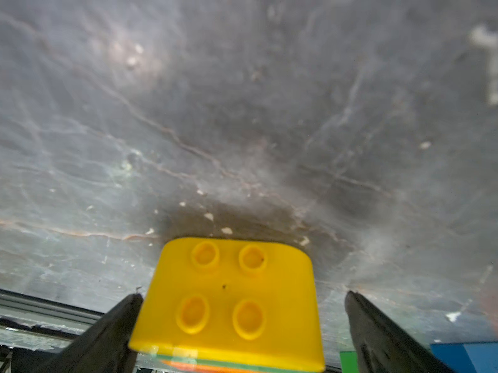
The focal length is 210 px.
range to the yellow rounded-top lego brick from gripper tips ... 0.037 meters
